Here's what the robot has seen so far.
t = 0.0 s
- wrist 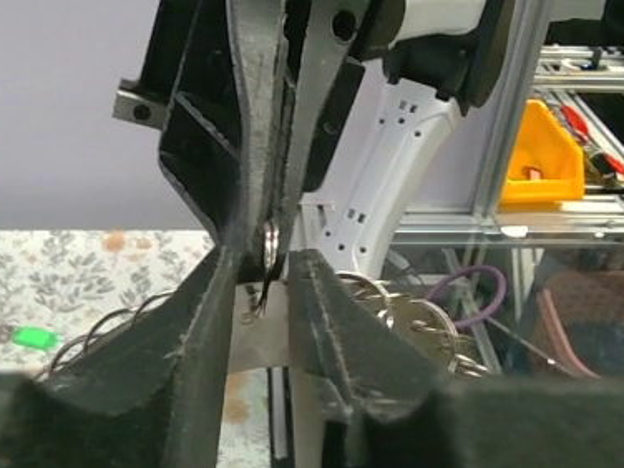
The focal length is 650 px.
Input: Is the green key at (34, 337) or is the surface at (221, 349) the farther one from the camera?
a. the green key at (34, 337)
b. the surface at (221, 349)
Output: a
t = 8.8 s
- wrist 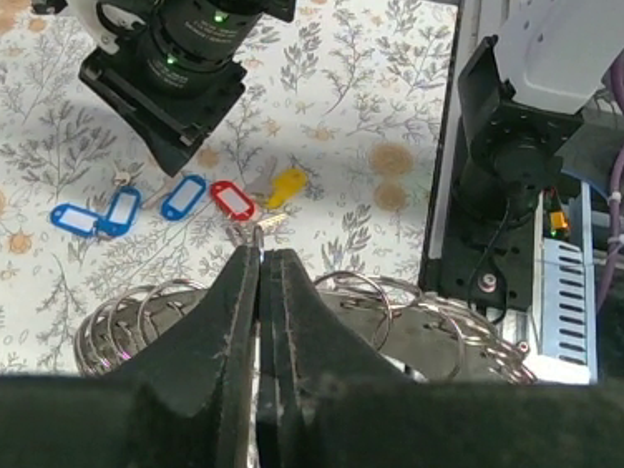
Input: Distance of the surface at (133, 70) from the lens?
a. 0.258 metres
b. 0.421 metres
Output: b
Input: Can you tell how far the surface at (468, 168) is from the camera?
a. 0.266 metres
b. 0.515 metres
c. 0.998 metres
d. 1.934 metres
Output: b
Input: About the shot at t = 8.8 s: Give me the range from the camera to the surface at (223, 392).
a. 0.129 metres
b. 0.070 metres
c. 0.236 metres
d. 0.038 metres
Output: b
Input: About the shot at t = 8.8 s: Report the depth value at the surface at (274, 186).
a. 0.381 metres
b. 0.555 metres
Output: b
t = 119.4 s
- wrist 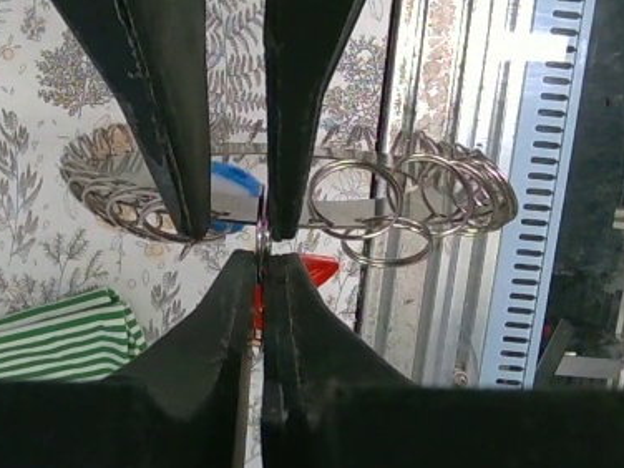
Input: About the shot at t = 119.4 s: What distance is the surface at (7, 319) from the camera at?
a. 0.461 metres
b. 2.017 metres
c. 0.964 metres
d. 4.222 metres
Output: a
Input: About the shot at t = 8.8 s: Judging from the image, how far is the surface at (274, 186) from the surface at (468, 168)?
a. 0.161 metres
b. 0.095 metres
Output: a
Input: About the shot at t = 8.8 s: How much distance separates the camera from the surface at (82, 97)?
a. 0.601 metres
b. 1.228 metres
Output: a
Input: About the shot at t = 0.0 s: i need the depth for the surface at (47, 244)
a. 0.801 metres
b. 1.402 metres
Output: a
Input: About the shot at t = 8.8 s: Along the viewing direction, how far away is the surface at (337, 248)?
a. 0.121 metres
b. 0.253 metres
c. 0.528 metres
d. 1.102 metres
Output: c
